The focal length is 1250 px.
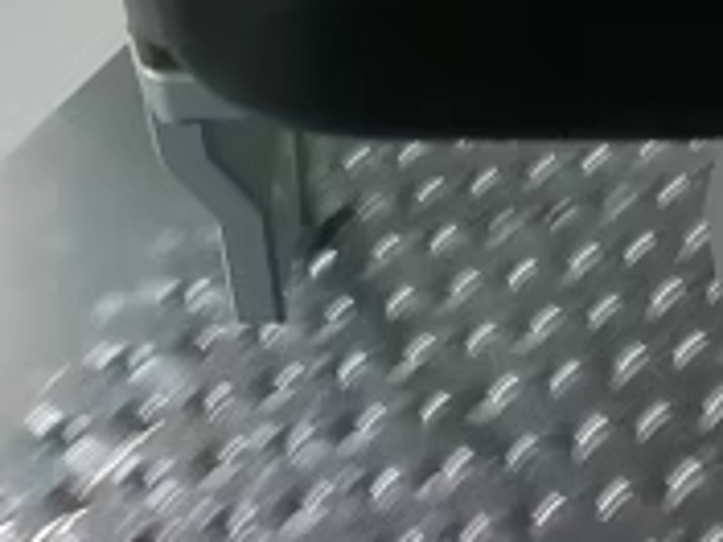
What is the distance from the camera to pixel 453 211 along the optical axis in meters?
0.290

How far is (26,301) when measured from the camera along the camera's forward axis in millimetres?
277

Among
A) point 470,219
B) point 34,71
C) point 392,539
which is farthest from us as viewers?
point 34,71

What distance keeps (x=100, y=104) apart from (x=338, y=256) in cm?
7.7

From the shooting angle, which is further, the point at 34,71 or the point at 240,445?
the point at 34,71

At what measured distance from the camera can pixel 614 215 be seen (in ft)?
0.949

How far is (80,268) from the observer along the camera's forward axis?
28.2 centimetres

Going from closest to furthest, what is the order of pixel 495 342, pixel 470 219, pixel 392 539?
pixel 392 539
pixel 495 342
pixel 470 219

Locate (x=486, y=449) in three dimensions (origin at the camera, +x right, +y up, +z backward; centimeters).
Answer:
(2.5, -3.6, -25.3)

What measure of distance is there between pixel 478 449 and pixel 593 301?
0.046 meters

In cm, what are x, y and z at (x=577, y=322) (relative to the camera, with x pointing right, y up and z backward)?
(4.7, -1.1, -27.1)

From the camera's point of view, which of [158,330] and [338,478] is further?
[158,330]

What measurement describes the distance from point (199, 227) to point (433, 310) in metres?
0.058

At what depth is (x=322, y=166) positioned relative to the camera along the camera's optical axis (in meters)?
0.299

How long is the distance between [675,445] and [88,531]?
0.385 ft

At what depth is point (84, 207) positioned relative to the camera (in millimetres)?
293

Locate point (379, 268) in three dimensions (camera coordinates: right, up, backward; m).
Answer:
(0.004, 0.000, -0.281)

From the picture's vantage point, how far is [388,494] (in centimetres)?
24.7

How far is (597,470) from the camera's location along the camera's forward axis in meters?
0.250

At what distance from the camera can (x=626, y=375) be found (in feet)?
0.862

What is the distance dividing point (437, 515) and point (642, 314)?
6.6 cm

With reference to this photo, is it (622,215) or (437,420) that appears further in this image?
(622,215)
